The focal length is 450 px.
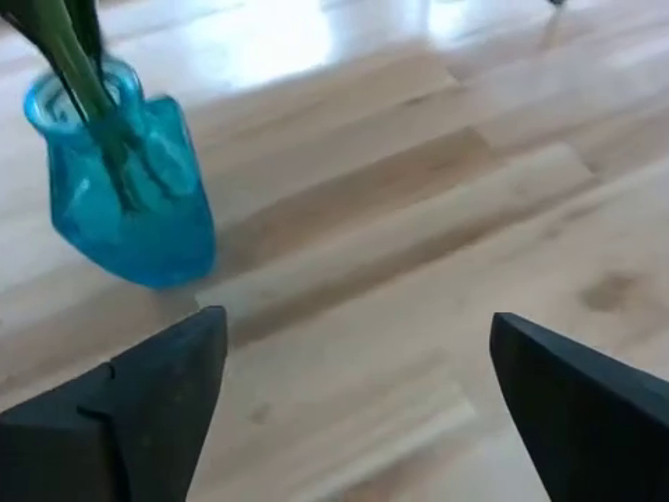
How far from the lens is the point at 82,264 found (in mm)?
280

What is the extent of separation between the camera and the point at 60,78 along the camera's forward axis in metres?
0.164

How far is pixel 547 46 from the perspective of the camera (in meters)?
0.382

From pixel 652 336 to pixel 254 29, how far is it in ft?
1.238

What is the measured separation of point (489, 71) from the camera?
36.7cm

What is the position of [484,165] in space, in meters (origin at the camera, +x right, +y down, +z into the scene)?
(0.105, -0.060, 0.318)

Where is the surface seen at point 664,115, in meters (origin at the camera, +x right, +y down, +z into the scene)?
(0.247, -0.102, 0.341)

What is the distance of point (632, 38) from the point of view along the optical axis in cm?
38.7

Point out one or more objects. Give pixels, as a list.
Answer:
- glass (124, 181)

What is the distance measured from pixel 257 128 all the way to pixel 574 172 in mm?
228

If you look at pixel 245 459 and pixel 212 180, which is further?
pixel 212 180

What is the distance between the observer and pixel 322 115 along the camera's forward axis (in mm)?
344

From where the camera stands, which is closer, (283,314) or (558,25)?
(283,314)

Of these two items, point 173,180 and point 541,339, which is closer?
point 541,339

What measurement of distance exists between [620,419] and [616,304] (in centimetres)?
23.2

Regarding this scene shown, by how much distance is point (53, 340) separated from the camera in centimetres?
25.5

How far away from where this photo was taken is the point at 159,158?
19.7 cm

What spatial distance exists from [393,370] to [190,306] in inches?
4.86
